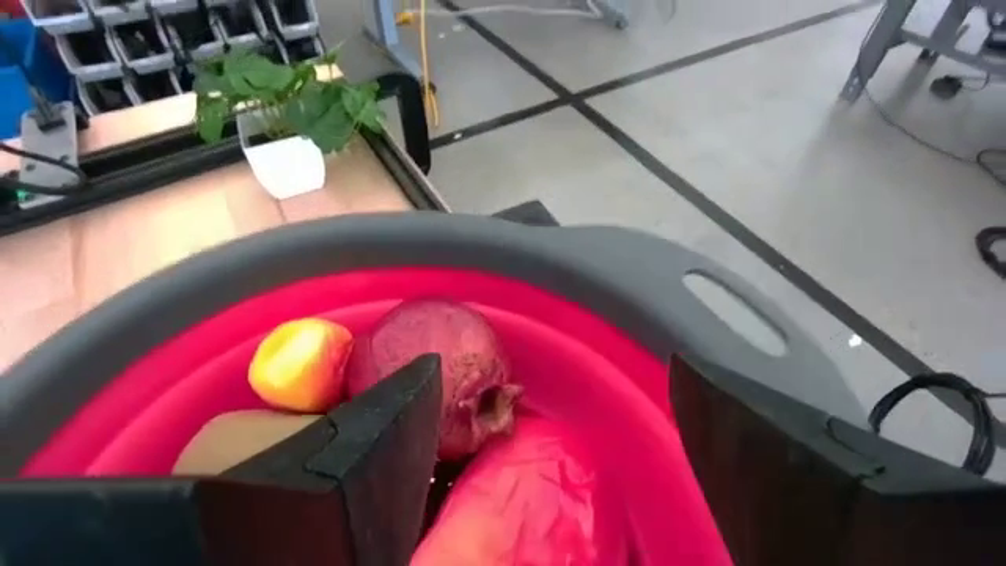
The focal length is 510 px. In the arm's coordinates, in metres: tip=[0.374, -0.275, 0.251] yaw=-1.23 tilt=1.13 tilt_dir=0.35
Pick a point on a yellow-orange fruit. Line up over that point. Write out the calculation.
Yellow-orange fruit: pixel (301, 362)
Going straight down, the gripper lands at: (545, 459)
Error right in the picture ~ -0.069 m
Error up in the picture ~ 0.023 m
Picture right, in the arm's axes = (cos(yaw), sin(yaw)) = (cos(-1.23), sin(-1.23)) = (0.334, -0.942)
Picture up, in the arm's axes = (-sin(yaw), cos(yaw)) = (0.942, 0.334)
Move = error right * picture right + error up * picture up = -0.069 * (0.334, -0.942) + 0.023 * (0.942, 0.334) = (-0.001, 0.073) m
Target = tip + move = (0.374, -0.275) + (-0.001, 0.073) = (0.373, -0.202) m
Length of the move = sqrt((-0.001)**2 + 0.073**2) = 0.073 m
Lined up before moving (within 0.02 m)? 0.073 >= 0.02, so no
